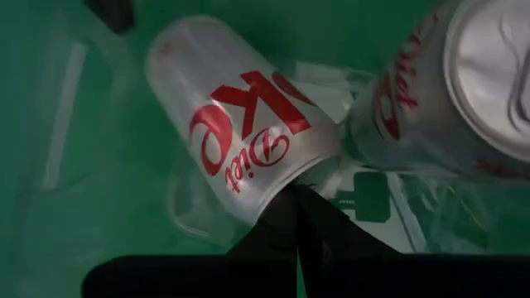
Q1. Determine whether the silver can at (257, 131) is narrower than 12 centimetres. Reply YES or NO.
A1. YES.

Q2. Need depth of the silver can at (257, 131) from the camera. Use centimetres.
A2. 10.3 centimetres.

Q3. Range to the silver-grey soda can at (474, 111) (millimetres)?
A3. 69 millimetres.

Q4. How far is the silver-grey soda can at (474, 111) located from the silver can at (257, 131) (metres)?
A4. 0.067 metres.

